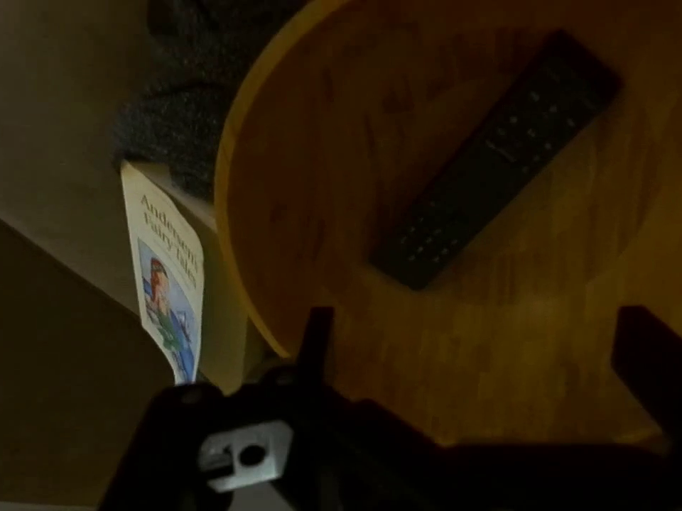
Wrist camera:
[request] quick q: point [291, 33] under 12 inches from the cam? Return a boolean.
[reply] True
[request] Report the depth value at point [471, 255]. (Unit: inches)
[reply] I'd say 14.7 inches.
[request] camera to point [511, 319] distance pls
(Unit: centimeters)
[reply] The camera is 36.9 centimeters from point [511, 319].
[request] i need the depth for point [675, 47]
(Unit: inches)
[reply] 9.1 inches.
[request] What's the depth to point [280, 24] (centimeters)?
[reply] About 27.0 centimeters.
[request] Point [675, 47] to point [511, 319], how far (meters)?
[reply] approx 0.202 meters
